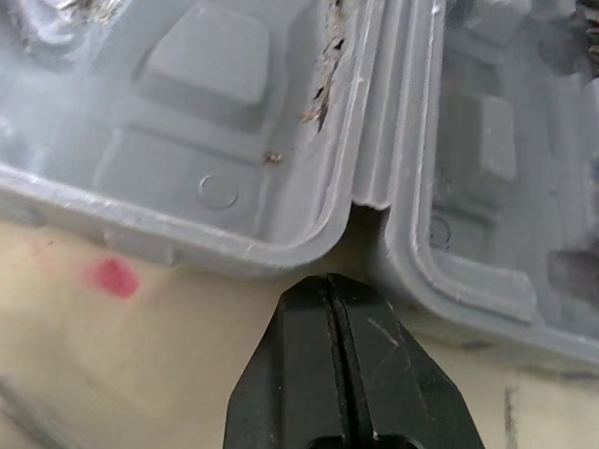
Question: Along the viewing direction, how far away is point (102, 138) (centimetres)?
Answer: 9.8 cm, roughly.

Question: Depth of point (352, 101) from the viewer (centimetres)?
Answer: Close to 9.9 cm.

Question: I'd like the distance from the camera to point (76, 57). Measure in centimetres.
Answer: Depth: 10.4 cm.

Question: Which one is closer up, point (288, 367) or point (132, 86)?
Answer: I'd say point (288, 367).

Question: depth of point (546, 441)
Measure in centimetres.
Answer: Somewhere near 11.0 cm.

